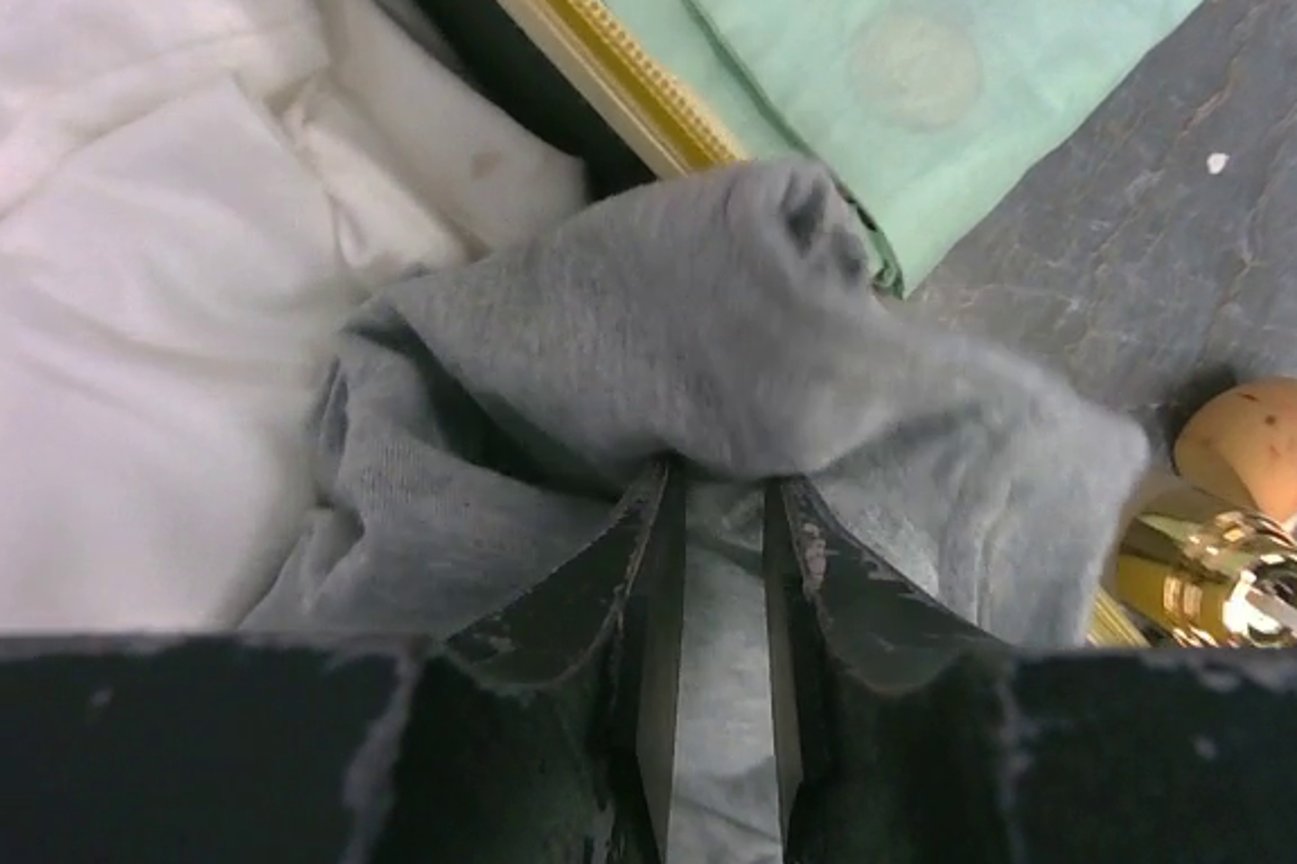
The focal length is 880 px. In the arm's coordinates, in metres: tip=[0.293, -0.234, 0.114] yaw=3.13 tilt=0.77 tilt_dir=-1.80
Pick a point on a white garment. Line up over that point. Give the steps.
White garment: at (233, 150)
Spot straight below the gripper: (721, 470)
Offset right in the picture ~ -0.082 m
Offset up in the picture ~ 0.055 m
Picture right, in the arm's axes = (cos(yaw), sin(yaw)) = (cos(3.13), sin(3.13)) = (-1.000, 0.012)
Picture up, in the arm's axes = (-sin(yaw), cos(yaw)) = (-0.012, -1.000)
Move = offset right * picture right + offset up * picture up = -0.082 * (-1.000, 0.012) + 0.055 * (-0.012, -1.000) = (0.081, -0.056) m
New position = tip + move = (0.293, -0.234) + (0.081, -0.056) = (0.374, -0.290) m
Length of the move = sqrt(0.081**2 + (-0.056)**2) = 0.098 m
Lined up to begin with (within 0.02 m)? 0.098 >= 0.02, so no
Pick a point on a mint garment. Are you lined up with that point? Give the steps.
Mint garment: at (930, 32)
Spot straight below the gripper: (721, 470)
Offset right in the picture ~ 0.073 m
Offset up in the picture ~ 0.093 m
Picture right, in the arm's axes = (cos(yaw), sin(yaw)) = (cos(3.13), sin(3.13)) = (-1.000, 0.012)
Picture up, in the arm's axes = (-sin(yaw), cos(yaw)) = (-0.012, -1.000)
Move = offset right * picture right + offset up * picture up = 0.073 * (-1.000, 0.012) + 0.093 * (-0.012, -1.000) = (-0.074, -0.092) m
New position = tip + move = (0.293, -0.234) + (-0.074, -0.092) = (0.219, -0.326) m
Length of the move = sqrt((-0.074)**2 + (-0.092)**2) = 0.118 m
Lined up (within 0.02 m)? 0.118 >= 0.02, so no
